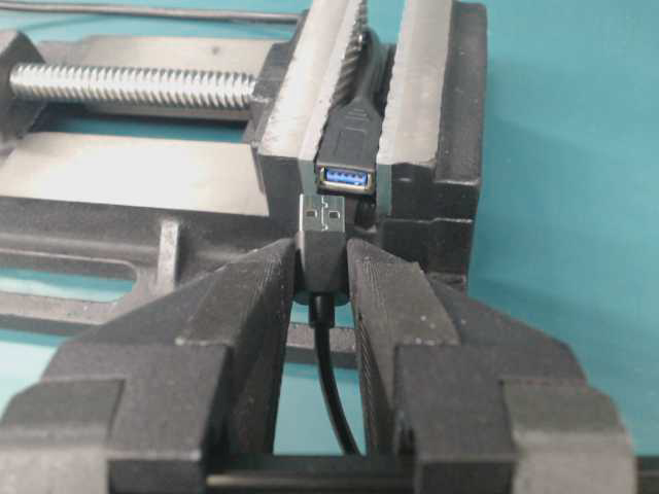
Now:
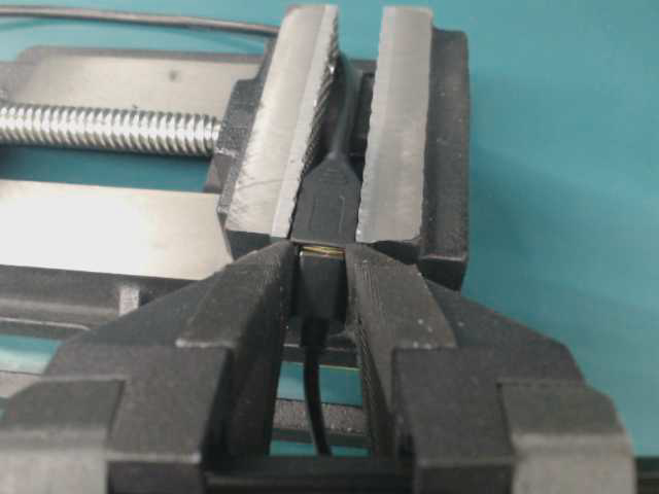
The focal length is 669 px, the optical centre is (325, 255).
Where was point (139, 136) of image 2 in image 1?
[183, 92]
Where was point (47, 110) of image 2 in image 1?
[102, 70]
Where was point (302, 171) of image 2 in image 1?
[329, 109]
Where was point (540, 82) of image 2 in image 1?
[559, 65]
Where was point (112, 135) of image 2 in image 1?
[159, 91]
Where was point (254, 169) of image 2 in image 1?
[286, 108]
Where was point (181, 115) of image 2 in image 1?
[221, 73]
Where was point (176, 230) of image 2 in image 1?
[214, 172]
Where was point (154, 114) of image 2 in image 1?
[197, 73]
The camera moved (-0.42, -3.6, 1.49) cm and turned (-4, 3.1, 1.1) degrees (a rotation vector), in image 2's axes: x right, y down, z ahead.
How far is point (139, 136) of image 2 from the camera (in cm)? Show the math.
In image 1: (183, 92)
Lens distortion: small
With the camera's turn undone = (183, 92) rotated by (4, -3.1, -1.1) degrees = (138, 42)
Parallax in y = 42 - 136 = -94 px
Pixels from centre = 42 - 255 = -213 px
Depth = (focal length · move down - pixels from centre · move ahead) / parallax = (669 · (-3.6) - (-213) · 1.49) / (-94) = (-2408.4 - (-317.37)) / (-94) = -2091.03 / (-94) = 22.2 cm
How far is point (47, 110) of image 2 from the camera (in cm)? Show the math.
In image 1: (102, 70)
Lens distortion: small
With the camera's turn undone = (102, 70) rotated by (4, -3.1, -1.1) degrees = (51, 19)
Parallax in y = 19 - 110 = -91 px
Pixels from centre = 19 - 255 = -236 px
Depth = (focal length · move down - pixels from centre · move ahead) / parallax = (669 · (-3.6) - (-236) · 1.49) / (-91) = (-2408.4 - (-351.64)) / (-91) = -2056.76 / (-91) = 22.6 cm
